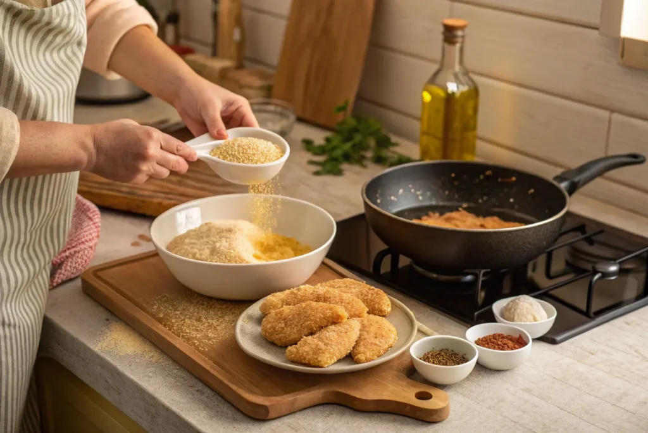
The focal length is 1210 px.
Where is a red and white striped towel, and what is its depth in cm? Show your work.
Position in the image: (77, 243)
Edges: (51, 288), (93, 205)
Size in pixels = sqrt((93 - 51)^2 + (288 - 205)^2) = 93 px
True size ≈ 13.1 cm
Distance = focal length * true size / size in pixels = 1210 * 13.1 / 93 = 170.4 cm
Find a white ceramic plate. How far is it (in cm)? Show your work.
Position in the image: (344, 364)
Edges: (236, 343), (415, 336)
Size in pixels = sqrt((415 - 236)^2 + (343 - 336)^2) = 179 px
True size ≈ 21.6 cm
Distance = focal length * true size / size in pixels = 1210 * 21.6 / 179 = 146.0 cm
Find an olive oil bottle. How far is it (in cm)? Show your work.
Position in the image: (450, 103)
Edges: (447, 159), (455, 19)
Size in pixels = sqrt((455 - 447)^2 + (159 - 19)^2) = 140 px
True size ≈ 23.1 cm
Distance = focal length * true size / size in pixels = 1210 * 23.1 / 140 = 199.7 cm
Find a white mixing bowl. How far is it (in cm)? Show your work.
Position in the image: (245, 273)
Edges: (156, 247), (330, 243)
Size in pixels = sqrt((330 - 156)^2 + (247 - 243)^2) = 174 px
True size ≈ 23.0 cm
Distance = focal length * true size / size in pixels = 1210 * 23.0 / 174 = 159.9 cm
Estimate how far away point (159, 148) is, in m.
1.486
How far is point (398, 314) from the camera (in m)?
1.512
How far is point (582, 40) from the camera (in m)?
1.882
